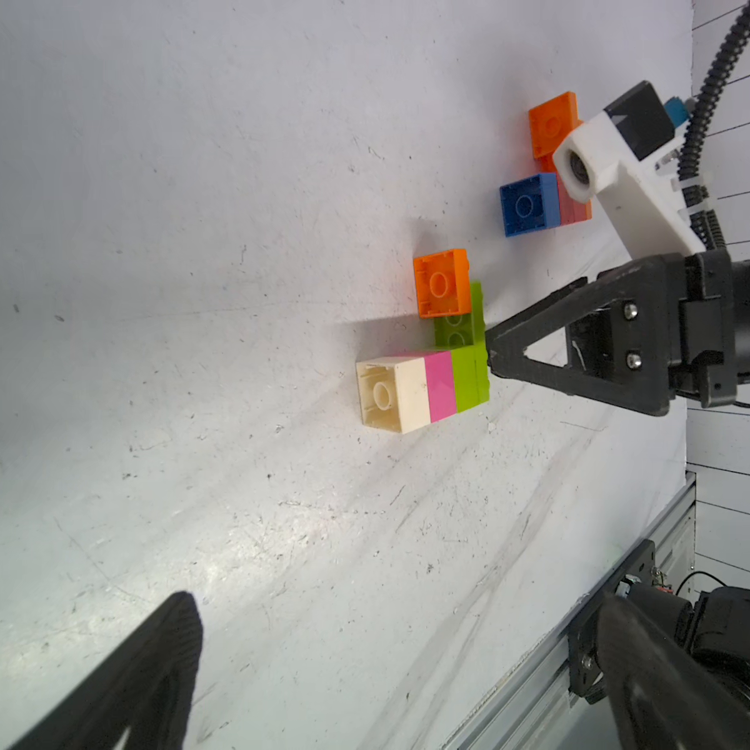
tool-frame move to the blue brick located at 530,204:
right by 8.7 centimetres; up by 5.7 centimetres; forward by 24.4 centimetres
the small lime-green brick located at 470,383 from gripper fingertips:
14.1 centimetres
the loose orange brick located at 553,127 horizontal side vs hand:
right
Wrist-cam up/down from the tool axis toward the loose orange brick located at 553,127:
up
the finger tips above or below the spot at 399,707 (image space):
above
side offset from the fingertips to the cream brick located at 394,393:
left by 0.4 centimetres
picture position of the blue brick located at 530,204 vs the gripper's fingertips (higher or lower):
higher
